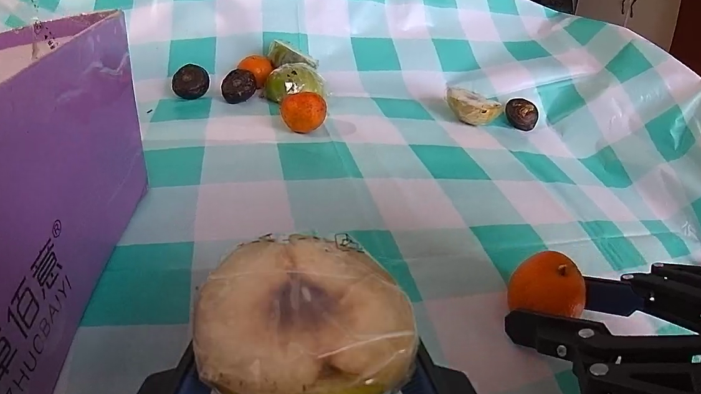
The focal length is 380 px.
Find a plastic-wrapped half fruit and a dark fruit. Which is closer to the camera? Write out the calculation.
Plastic-wrapped half fruit: at (303, 328), depth: about 9.5 cm
Dark fruit: at (189, 81), depth: about 35.9 cm
Comparison: 9.5 < 35.9
Closer to the camera: plastic-wrapped half fruit
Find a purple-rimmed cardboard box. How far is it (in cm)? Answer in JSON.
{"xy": [13, 227], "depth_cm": 10.0}
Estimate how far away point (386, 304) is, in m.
0.103
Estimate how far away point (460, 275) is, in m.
0.204
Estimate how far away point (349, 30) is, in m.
0.440
